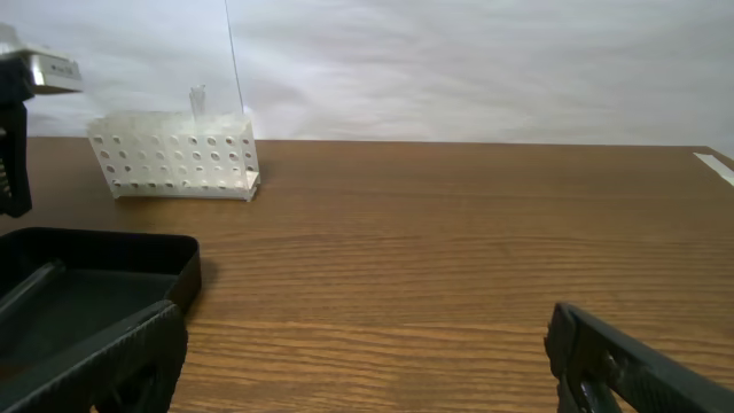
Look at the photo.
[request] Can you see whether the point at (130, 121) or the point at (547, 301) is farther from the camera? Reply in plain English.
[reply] The point at (130, 121) is farther.
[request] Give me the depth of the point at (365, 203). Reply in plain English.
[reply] Somewhere near 18.1 inches.
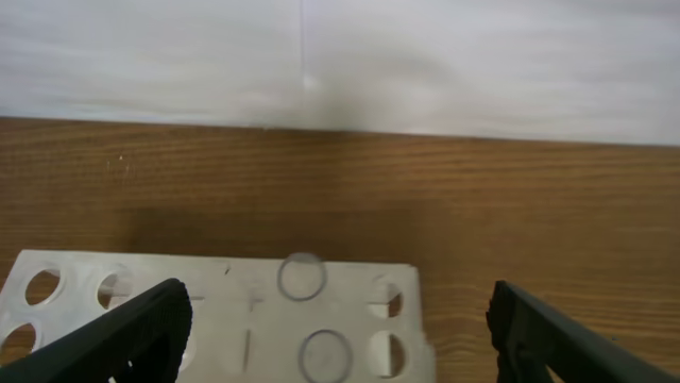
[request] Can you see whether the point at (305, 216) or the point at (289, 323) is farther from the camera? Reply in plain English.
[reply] The point at (305, 216) is farther.
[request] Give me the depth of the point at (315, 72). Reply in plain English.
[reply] Somewhere near 10.1 inches.
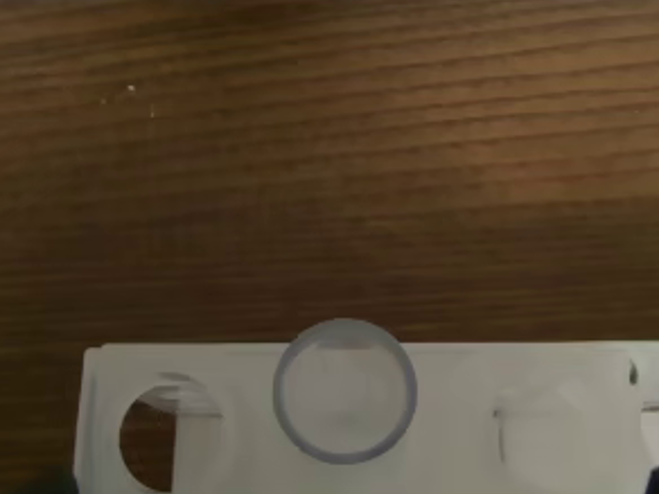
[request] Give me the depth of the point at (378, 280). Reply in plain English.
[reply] Somewhere near 8.9 inches.
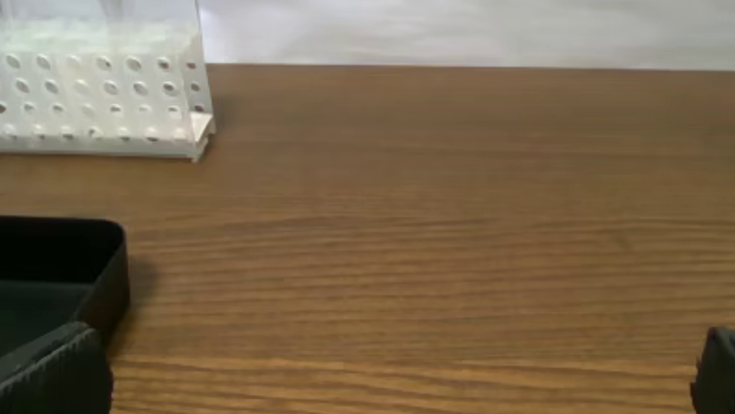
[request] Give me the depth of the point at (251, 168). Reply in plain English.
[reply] Somewhere near 18.2 inches.
